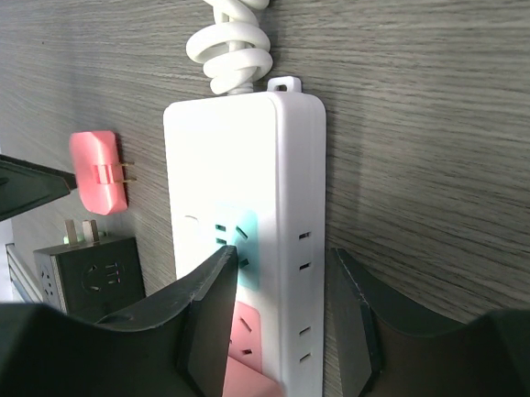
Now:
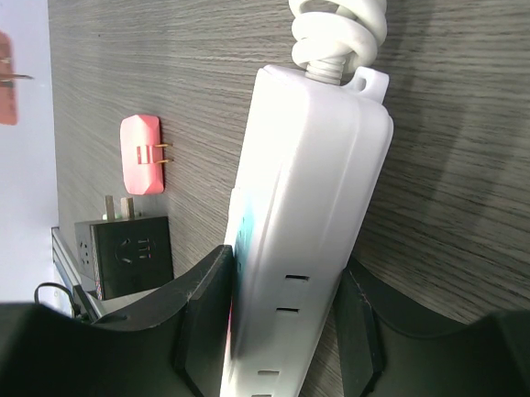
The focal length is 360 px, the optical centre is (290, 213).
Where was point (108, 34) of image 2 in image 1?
[53, 42]
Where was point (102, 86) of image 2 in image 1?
[51, 98]
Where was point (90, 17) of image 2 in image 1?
[30, 22]
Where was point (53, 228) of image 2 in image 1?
[8, 245]
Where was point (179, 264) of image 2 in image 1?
[151, 286]
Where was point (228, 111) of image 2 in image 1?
hidden
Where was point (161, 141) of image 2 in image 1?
[121, 159]
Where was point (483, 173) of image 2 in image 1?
[458, 205]
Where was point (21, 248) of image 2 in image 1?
out of view
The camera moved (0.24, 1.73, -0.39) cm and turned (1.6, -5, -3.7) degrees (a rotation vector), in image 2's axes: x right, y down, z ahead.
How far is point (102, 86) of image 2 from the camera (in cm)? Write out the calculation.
Match in image 1: (51, 98)
Lens distortion: small
Without the rotation = (51, 98) rotated by (-1.6, 5, 3.7) degrees = (103, 101)
Parallax in y = 101 − 86 = 15 px
Pixels from centre = 101 − 213 = -112 px
Depth = (focal length × move down − pixels from centre × move ahead) ÷ parallax = (360 × 1.73 − (-112) × (-0.39)) ÷ 15 = (622.8 − 43.68) ÷ 15 = 579.12 ÷ 15 = 38.6 cm
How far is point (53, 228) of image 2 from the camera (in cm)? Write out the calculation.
Match in image 1: (8, 245)
Lens distortion: small
Without the rotation = (8, 245) rotated by (-1.6, 5, 3.7) degrees = (53, 237)
Parallax in y = 237 − 228 = 9 px, too small to triangulate
Estimated depth ≈ 71.5 cm
